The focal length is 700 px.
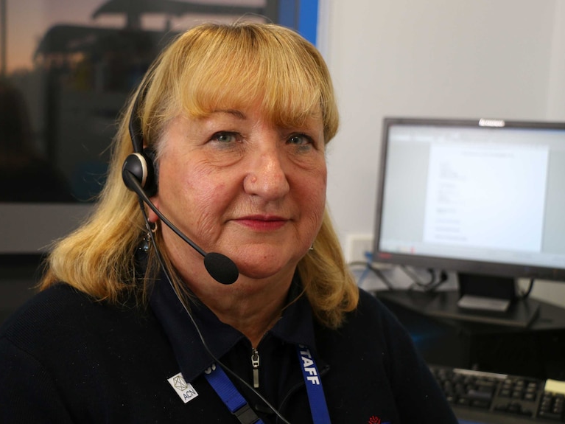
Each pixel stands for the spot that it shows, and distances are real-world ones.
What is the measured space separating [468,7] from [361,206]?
66cm

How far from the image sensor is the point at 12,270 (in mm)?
1855

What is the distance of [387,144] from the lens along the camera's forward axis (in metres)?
1.87

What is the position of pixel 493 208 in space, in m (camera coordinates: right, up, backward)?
(0.54, 0.01, -1.80)

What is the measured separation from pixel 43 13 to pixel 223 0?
0.50 metres

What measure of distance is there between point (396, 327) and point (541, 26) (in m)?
1.33

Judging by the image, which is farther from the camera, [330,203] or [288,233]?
[330,203]

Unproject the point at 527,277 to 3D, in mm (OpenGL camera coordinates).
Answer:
(615, -165, -1773)

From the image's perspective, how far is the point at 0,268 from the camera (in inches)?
72.4

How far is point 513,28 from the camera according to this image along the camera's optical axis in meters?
2.12

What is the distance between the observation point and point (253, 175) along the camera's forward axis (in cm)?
95

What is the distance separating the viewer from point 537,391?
4.48ft

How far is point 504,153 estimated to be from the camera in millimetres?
1786

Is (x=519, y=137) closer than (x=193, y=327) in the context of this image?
No

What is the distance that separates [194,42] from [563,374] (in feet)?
3.99

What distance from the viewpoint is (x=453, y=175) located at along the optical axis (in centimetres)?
182

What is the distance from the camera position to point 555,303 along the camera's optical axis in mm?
2058

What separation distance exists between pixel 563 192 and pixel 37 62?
4.50 ft

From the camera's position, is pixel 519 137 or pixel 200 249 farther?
pixel 519 137

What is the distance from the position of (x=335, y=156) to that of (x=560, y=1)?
0.85 metres

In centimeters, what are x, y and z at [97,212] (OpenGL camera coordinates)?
(-30, 0, -114)
